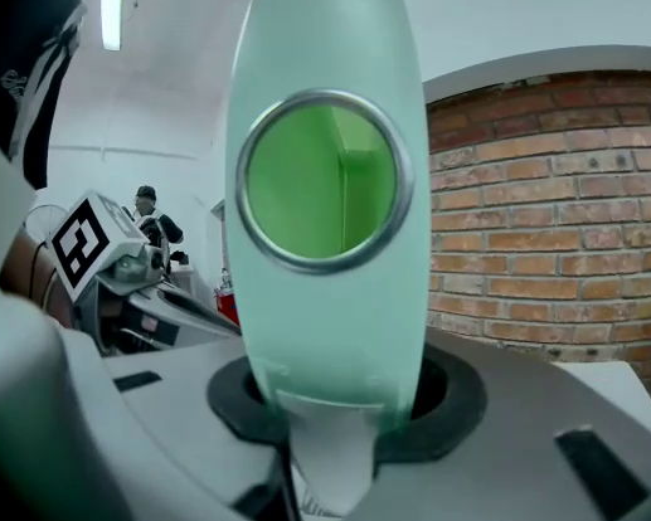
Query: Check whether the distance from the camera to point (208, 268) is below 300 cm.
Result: yes
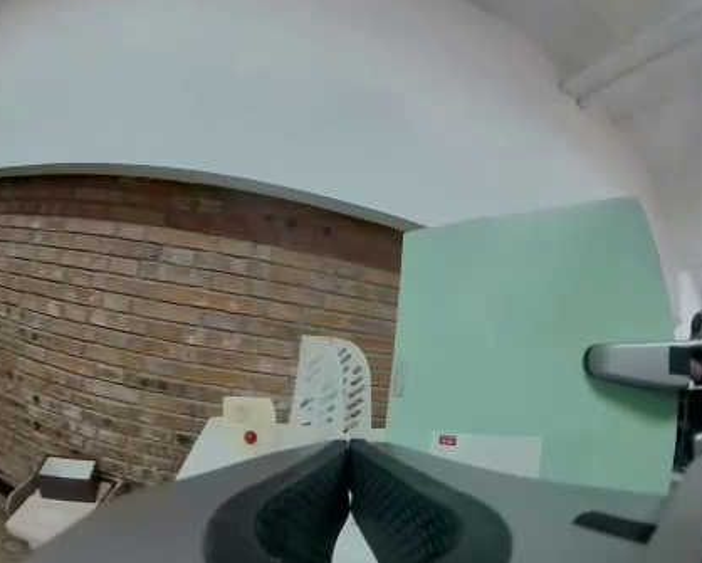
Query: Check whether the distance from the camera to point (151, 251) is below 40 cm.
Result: no
